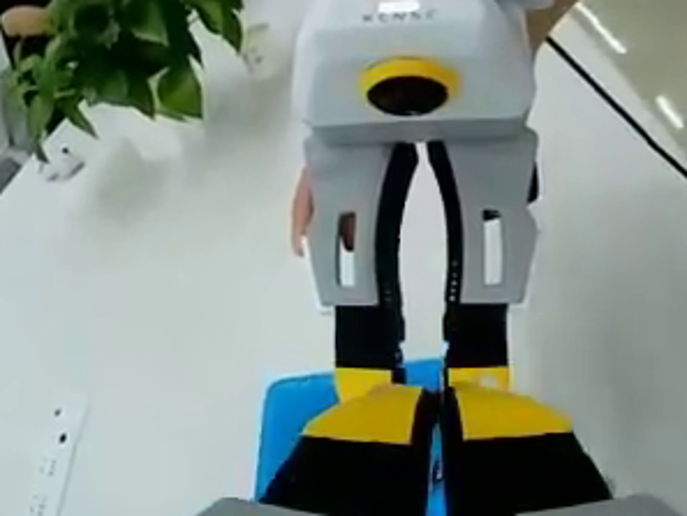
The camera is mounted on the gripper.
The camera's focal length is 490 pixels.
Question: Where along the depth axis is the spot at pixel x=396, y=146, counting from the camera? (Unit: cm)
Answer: About 17.3 centimeters

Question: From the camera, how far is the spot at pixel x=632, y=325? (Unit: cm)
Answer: About 28.2 centimeters

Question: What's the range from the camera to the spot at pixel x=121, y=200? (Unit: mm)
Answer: About 650 millimeters

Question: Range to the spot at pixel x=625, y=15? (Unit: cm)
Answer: About 214.6 centimeters

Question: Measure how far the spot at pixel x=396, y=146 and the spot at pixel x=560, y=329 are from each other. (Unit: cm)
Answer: About 20.3 centimeters

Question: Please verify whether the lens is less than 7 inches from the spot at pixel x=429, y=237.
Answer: Nope

